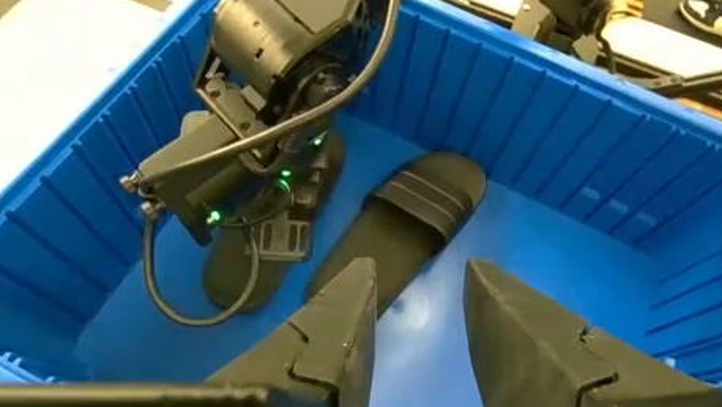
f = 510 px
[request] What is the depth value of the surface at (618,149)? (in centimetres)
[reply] 47.9
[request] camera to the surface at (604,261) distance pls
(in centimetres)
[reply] 57.1
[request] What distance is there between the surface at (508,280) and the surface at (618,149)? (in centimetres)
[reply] 45.2
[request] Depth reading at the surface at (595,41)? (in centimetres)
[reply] 65.3
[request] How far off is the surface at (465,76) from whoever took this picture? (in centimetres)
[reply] 50.0
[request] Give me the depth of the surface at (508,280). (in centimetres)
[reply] 9.0
